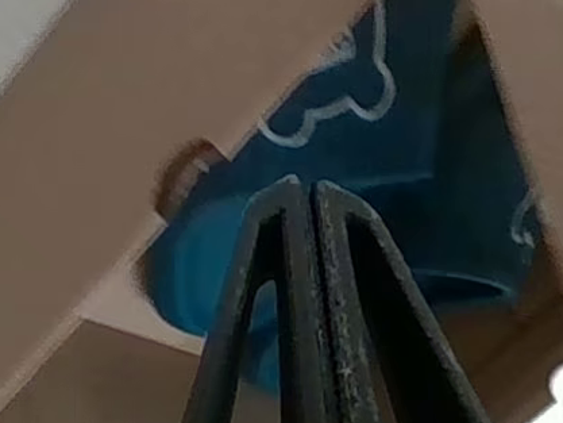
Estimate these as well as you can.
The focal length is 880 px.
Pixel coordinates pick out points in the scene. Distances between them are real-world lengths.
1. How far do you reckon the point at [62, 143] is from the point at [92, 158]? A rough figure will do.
~0.02 metres
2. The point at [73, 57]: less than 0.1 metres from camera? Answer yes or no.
no
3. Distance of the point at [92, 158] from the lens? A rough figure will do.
~0.29 metres
